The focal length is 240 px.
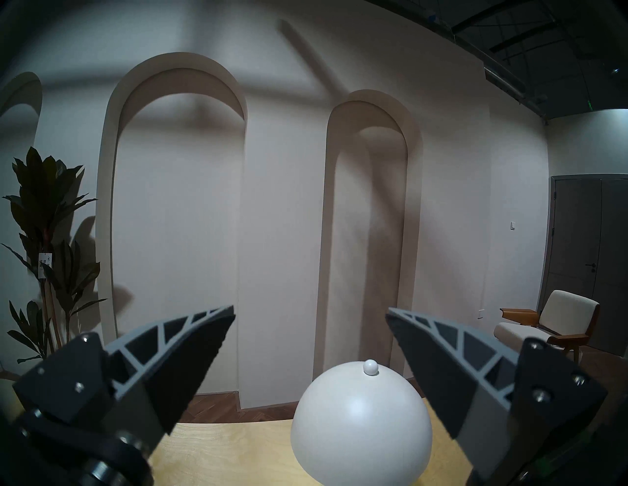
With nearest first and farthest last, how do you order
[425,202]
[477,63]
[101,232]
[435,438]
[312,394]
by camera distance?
[312,394] → [435,438] → [101,232] → [425,202] → [477,63]

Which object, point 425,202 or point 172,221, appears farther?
point 425,202

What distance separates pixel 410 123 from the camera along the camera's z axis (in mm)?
1753

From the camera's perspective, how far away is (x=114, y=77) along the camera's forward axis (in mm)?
1065

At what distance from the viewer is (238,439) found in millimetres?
460

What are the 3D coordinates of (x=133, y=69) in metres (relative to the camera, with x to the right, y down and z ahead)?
(-1.013, -0.984, 1.110)

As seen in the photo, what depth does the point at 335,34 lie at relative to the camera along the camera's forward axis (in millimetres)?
1481

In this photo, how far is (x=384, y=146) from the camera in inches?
72.27

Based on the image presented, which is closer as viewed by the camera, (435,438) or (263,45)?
(435,438)

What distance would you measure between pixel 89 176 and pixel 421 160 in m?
2.147

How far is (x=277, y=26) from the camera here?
1.352 meters

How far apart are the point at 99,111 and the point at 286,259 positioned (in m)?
1.366

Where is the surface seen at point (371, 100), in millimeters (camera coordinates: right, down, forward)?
(459, -1065, 1706)

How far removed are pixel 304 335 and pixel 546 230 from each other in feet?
12.147

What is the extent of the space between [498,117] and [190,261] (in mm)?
3383

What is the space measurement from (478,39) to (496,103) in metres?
0.756

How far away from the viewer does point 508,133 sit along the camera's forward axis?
7.893 ft

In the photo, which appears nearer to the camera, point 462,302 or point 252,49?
point 252,49

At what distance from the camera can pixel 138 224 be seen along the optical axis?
133.7 cm

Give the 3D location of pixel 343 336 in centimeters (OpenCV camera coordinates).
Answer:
(25.2, 74.0, 181.6)

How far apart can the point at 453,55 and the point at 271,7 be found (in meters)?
1.665

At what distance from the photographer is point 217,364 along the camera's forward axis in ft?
5.037

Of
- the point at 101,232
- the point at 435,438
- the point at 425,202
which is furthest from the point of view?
the point at 425,202
